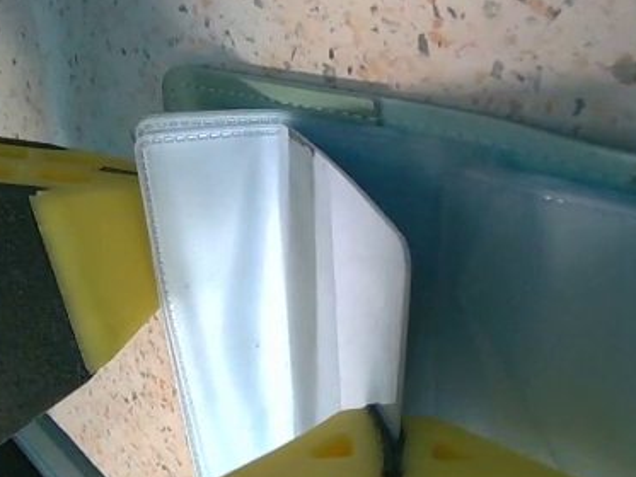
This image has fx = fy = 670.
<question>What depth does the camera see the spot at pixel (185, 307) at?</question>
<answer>13.7cm</answer>
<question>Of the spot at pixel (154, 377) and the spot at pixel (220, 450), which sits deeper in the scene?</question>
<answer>the spot at pixel (154, 377)</answer>
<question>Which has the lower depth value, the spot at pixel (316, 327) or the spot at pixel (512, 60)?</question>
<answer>the spot at pixel (512, 60)</answer>
